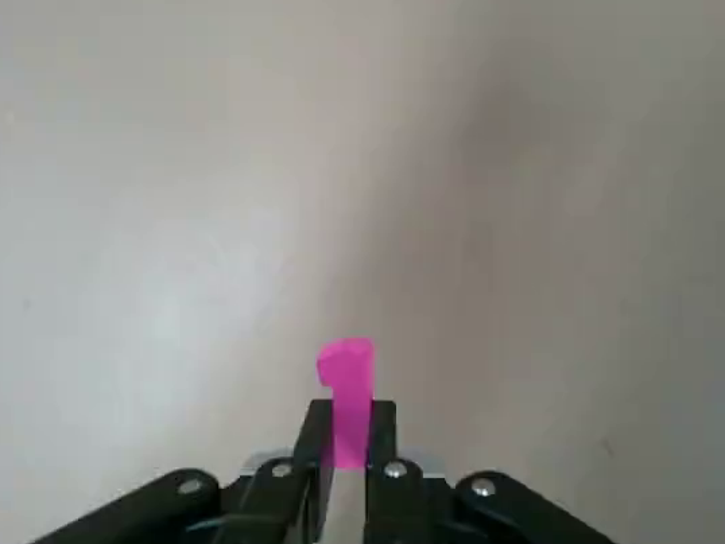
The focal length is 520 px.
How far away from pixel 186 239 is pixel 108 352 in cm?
7.3

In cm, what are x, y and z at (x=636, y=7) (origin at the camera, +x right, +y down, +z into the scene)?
(12.3, -11.8, 22.4)

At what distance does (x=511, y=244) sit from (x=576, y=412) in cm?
9.0

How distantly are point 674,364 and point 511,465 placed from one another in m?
0.094

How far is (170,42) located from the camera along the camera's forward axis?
0.244 metres

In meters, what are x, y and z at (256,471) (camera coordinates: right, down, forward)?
(-0.022, 0.041, 0.110)

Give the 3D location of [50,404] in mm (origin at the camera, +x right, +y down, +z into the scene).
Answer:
(-162, 69, 278)

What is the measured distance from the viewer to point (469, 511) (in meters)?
0.099

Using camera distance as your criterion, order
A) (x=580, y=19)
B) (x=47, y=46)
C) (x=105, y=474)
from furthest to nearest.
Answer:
(x=105, y=474) → (x=47, y=46) → (x=580, y=19)

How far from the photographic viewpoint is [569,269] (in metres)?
0.244

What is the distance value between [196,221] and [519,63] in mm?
169

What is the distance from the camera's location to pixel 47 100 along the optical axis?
25.3 cm

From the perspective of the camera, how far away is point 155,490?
10.5 centimetres

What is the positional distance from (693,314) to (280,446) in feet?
0.699

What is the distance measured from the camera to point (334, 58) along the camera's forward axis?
9.39 inches

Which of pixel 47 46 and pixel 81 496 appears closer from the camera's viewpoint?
pixel 47 46

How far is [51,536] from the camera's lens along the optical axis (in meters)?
0.093

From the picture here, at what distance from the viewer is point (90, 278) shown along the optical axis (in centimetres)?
26.5

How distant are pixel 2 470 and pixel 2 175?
0.511 feet

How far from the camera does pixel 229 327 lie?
0.263m

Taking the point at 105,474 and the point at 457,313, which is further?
the point at 105,474

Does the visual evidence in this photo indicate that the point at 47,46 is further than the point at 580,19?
Yes

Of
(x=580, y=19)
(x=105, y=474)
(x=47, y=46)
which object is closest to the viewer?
(x=580, y=19)
